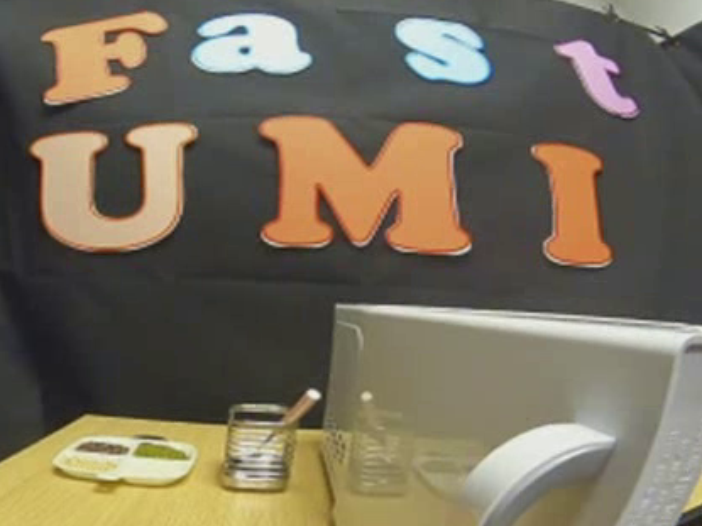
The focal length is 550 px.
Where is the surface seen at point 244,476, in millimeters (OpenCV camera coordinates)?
(-111, 280, 580)

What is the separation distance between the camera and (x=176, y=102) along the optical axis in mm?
993

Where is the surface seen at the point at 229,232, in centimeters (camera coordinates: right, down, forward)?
(-21.9, -6.3, 96.8)

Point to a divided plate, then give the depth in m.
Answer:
[124,459], 0.591 m

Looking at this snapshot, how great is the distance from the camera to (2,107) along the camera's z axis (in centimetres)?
97.1

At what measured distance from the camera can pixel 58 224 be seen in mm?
933

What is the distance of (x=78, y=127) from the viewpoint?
3.174ft

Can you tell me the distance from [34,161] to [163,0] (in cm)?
51.2

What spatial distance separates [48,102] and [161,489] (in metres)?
0.909

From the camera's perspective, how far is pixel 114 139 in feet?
3.148

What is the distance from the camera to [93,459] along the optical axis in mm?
571

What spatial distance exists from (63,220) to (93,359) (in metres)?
0.320

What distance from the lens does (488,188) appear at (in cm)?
102.7

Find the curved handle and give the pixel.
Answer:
[516, 498]

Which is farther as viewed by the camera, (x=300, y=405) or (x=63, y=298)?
(x=63, y=298)

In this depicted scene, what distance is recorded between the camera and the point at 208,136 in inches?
38.68

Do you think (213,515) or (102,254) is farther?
(102,254)

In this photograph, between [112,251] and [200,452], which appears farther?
[112,251]

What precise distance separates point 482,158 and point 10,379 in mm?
1096

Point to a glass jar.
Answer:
[259,447]
